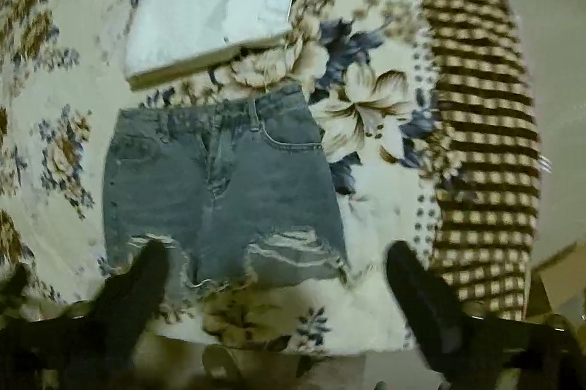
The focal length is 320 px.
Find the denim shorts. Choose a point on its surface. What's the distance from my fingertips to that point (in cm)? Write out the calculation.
Where the fingertips would meet: at (279, 246), depth ≈ 12.9 cm
Denim shorts: at (221, 190), depth ≈ 50.8 cm
Forward = object depth - fingertip depth = 50.8 - 12.9 = 37.9 cm
Right of the fingertips ≈ -8.9 cm
Down from the fingertips ≈ 1.5 cm
Straight-line distance = √(forward² + right² + down²) = √(37.9² + (-8.9)² + 1.5²) = 39.0 cm
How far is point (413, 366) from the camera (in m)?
0.82
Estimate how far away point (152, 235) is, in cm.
53.8
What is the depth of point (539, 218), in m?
0.40
